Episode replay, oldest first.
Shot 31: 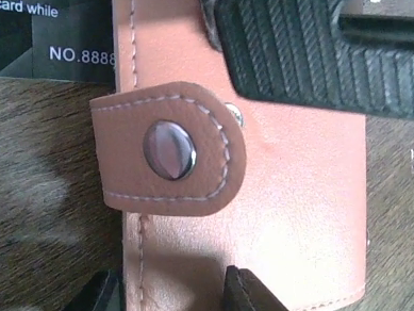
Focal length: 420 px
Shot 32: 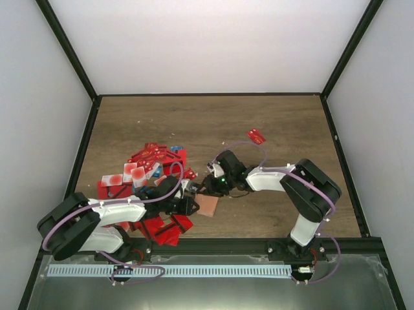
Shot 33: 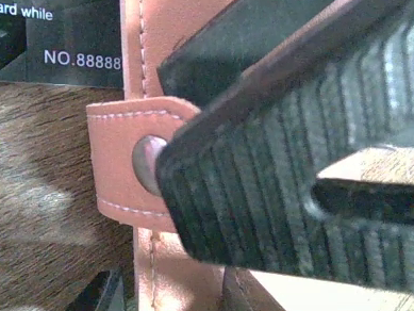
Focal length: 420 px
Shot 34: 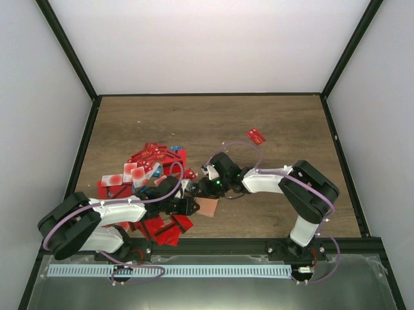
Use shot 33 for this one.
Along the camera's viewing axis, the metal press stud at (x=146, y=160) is 2.7 inches out.
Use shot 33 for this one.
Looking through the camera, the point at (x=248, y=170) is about 1.7 inches away.
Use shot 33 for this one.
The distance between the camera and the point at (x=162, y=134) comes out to 2.7 inches.
